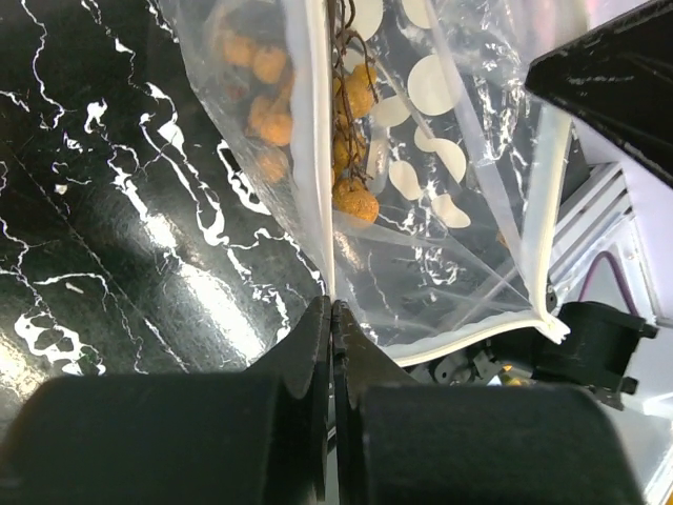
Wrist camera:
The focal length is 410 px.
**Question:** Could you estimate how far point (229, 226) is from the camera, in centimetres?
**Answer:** About 32 cm

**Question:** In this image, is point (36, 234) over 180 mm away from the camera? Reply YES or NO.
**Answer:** YES

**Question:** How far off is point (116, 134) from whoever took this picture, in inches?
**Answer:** About 11 in

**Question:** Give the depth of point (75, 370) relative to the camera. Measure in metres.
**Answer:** About 0.27 m

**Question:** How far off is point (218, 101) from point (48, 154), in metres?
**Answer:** About 0.12 m

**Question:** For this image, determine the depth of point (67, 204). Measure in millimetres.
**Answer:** About 264 mm

